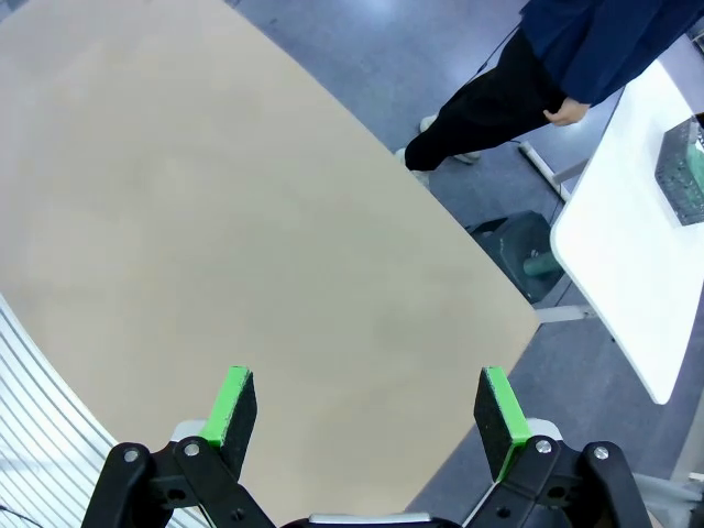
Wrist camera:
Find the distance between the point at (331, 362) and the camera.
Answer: 546 millimetres
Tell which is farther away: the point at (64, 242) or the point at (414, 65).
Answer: the point at (414, 65)
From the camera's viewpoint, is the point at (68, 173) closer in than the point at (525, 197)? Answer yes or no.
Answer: yes
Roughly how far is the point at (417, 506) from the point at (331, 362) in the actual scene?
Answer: 1232 millimetres
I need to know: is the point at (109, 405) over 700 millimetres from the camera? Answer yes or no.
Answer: no
